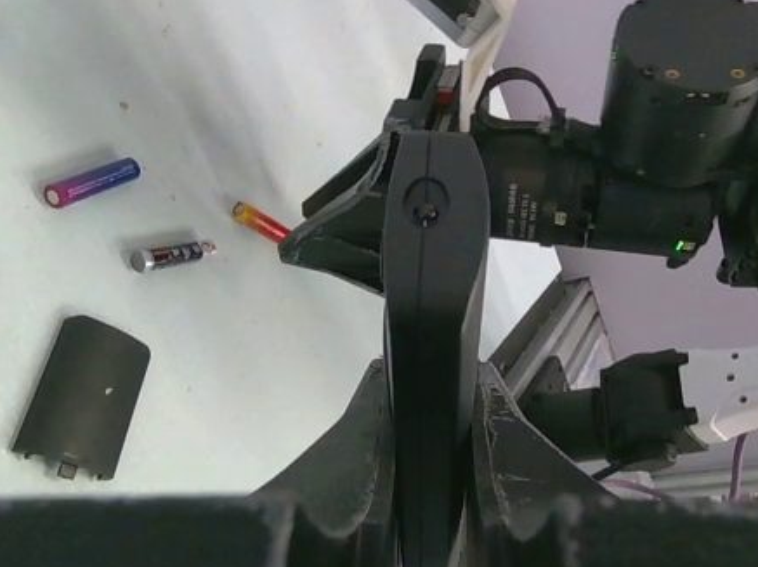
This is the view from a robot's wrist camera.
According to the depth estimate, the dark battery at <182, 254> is 310 millimeters from the camera.
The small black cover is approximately 36 millimeters in width.
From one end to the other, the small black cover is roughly 58 millimeters.
